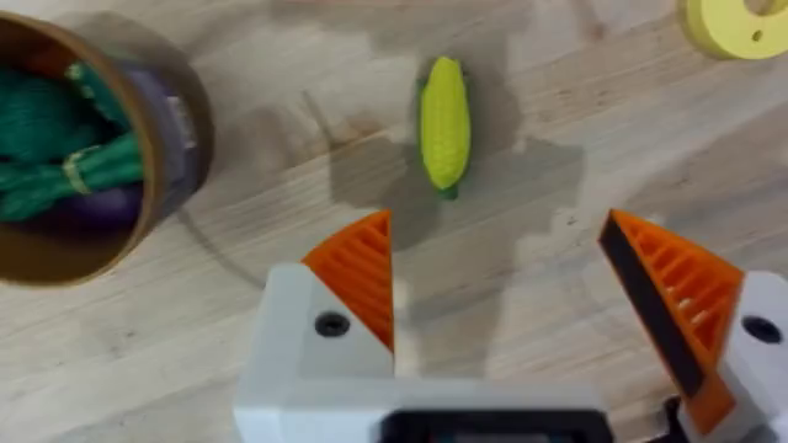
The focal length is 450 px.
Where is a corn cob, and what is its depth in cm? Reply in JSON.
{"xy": [443, 122], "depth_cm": 30.0}
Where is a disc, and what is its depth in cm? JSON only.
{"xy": [739, 25], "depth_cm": 30.5}
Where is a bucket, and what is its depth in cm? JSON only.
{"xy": [154, 185], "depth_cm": 23.8}
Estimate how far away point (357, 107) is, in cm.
32.3
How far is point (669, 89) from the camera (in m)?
0.325
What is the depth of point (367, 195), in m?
0.337
